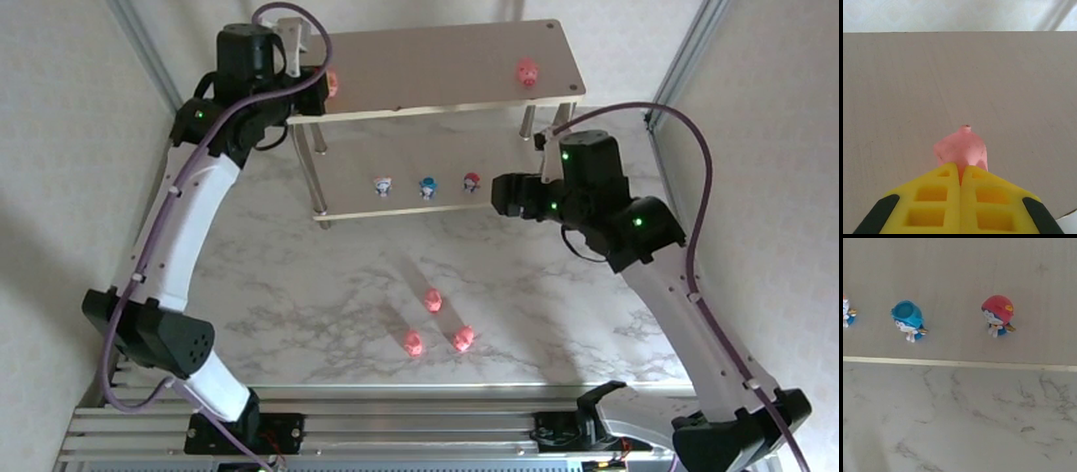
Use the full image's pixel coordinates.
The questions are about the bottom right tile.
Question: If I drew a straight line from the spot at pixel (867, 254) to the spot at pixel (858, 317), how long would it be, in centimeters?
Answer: approx 9.3 centimeters

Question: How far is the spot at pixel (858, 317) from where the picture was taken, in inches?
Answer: 16.5 inches from the camera.

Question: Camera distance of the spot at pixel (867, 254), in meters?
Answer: Somewhere near 0.459 meters.

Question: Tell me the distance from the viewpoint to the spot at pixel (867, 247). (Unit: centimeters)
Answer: Maybe 46.4 centimeters.

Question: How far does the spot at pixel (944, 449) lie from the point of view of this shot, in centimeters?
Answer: Maybe 40.0 centimeters.

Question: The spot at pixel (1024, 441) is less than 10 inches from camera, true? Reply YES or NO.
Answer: NO

